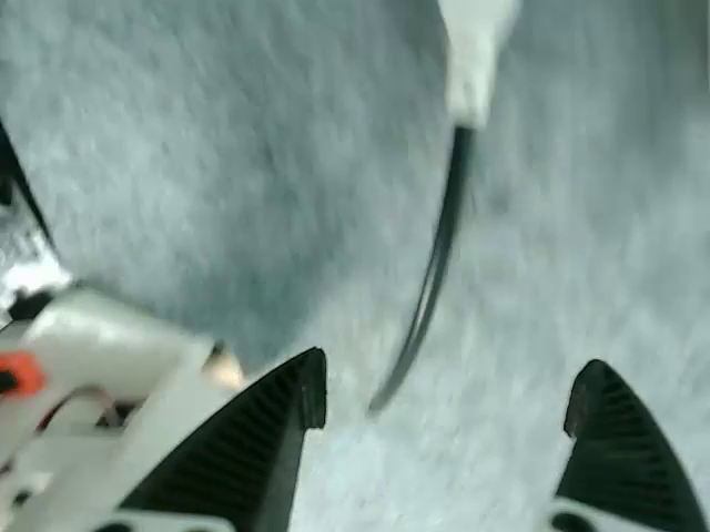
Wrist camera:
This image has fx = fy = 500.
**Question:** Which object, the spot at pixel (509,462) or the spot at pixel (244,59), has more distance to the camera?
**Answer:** My answer is the spot at pixel (509,462).

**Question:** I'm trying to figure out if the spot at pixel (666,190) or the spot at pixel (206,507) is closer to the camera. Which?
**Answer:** The spot at pixel (206,507).

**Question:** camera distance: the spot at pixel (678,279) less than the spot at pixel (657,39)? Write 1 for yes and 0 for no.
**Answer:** 0

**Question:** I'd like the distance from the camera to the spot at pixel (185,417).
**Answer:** It's roughly 0.157 m from the lens.

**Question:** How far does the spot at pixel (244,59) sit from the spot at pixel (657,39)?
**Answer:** Roughly 0.109 m in a straight line.

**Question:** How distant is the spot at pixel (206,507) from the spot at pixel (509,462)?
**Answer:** Looks like 0.157 m.

